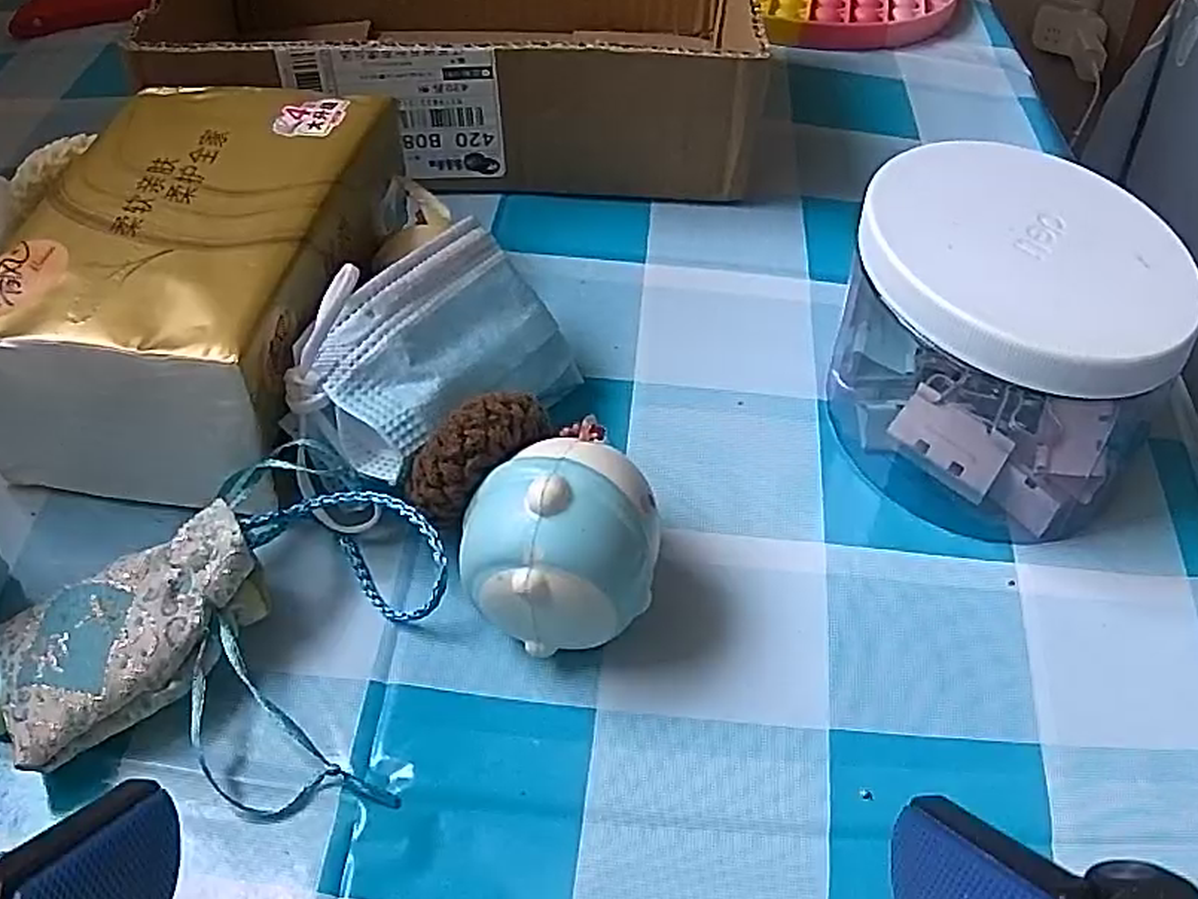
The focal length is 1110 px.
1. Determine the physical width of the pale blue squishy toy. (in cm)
My estimate is 4.4 cm.
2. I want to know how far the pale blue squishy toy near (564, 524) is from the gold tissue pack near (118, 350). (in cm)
Roughly 11.8 cm.
